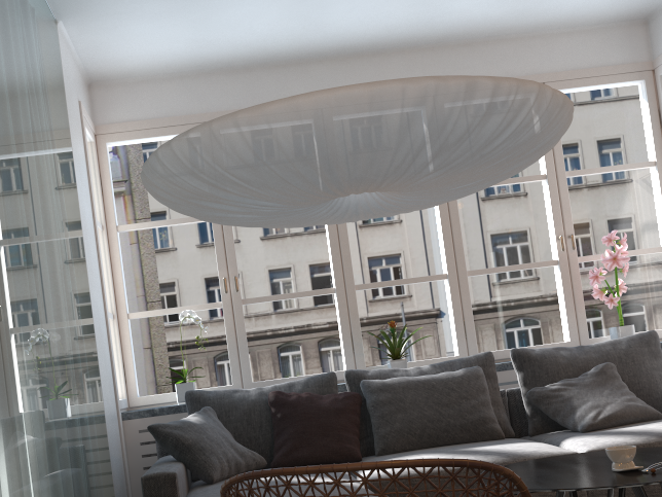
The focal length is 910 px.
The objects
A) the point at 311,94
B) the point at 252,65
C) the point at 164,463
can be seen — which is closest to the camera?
the point at 311,94

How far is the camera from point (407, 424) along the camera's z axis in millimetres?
4551

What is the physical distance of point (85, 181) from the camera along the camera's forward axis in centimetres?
484

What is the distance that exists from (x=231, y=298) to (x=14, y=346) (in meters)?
2.75

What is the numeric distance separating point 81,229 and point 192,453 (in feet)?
4.03

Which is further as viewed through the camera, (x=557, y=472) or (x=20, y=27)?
(x=20, y=27)

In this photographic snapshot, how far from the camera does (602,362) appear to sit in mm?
4919

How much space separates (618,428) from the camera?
4.39 m

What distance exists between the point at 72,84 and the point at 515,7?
2.51 metres

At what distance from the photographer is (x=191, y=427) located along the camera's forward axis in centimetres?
432

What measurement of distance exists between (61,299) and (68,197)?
2.39 feet

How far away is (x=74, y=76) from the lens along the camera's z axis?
4980 millimetres

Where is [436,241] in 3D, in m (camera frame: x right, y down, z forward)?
(6.67, -0.40, 58.84)

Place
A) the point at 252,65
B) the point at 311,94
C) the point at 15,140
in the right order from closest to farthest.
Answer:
1. the point at 311,94
2. the point at 15,140
3. the point at 252,65

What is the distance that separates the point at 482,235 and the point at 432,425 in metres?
52.0

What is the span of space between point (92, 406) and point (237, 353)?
151 centimetres

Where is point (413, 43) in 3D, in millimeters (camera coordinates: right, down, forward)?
(493, -1226, 5720)

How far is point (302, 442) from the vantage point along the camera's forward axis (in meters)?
4.47

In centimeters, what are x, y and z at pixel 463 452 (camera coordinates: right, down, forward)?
(61, 94, 419)

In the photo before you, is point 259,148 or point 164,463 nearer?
point 259,148

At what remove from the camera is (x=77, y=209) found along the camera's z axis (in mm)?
4404

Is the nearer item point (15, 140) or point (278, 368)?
point (15, 140)

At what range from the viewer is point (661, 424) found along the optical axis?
4.34 metres
